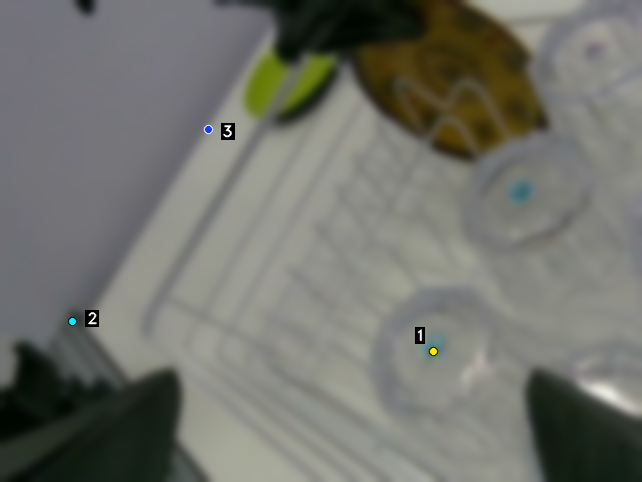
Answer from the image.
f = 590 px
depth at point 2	81.6 centimetres
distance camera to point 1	25.6 centimetres
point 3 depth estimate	84.9 centimetres
